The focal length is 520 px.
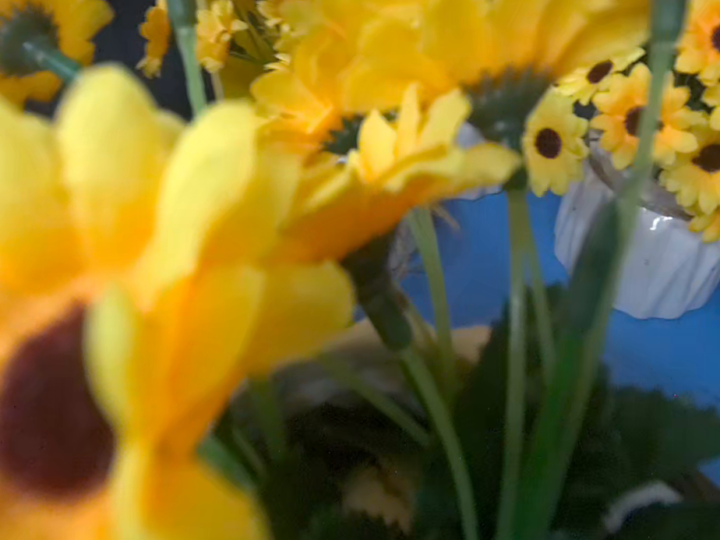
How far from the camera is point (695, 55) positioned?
0.159 m

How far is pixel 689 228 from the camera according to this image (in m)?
0.231

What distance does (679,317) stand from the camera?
0.277 meters

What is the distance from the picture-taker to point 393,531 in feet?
0.264

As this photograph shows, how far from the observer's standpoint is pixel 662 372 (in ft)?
0.845

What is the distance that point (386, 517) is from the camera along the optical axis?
0.089 metres

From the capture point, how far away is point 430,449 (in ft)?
0.301
